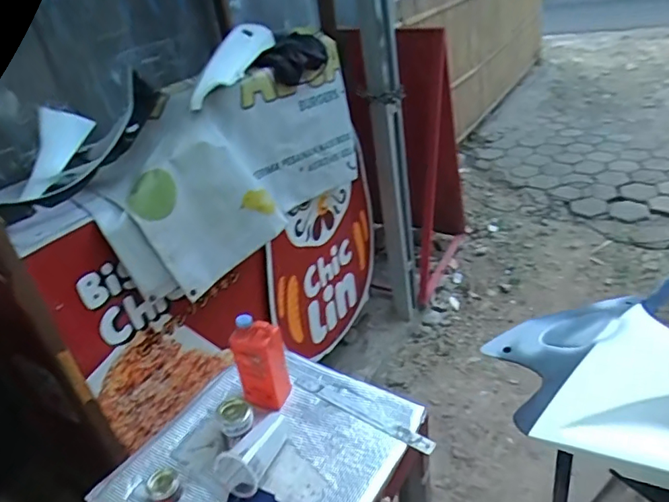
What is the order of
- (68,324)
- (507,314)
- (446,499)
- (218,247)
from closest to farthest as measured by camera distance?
(68,324) → (218,247) → (446,499) → (507,314)

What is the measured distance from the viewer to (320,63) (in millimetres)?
1487

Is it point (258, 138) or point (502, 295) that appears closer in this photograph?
point (258, 138)

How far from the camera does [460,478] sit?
5.560ft

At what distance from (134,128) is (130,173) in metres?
0.108

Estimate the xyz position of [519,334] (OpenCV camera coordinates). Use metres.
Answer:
(0.391, 0.176, 1.092)

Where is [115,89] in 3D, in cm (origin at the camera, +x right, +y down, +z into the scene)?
(-65.8, -48.6, 155.0)

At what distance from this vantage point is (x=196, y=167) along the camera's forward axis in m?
1.200

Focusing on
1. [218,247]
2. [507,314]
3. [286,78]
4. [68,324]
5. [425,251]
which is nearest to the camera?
[68,324]

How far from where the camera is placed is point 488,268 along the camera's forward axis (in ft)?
8.375

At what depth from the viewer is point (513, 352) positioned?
107.1 centimetres

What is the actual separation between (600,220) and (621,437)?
6.745 ft

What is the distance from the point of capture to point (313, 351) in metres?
1.846

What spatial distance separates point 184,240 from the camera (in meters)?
1.202

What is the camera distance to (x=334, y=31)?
5.260ft

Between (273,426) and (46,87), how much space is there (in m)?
1.105

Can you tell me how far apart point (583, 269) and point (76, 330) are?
7.216 ft

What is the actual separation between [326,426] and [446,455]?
0.871 m

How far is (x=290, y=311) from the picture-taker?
169.6 cm

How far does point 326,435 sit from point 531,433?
0.395 meters

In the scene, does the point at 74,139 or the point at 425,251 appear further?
the point at 425,251

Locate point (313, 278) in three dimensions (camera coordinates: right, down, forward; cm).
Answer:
(-7.1, 9.7, 179.1)

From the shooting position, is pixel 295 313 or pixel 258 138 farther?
pixel 295 313
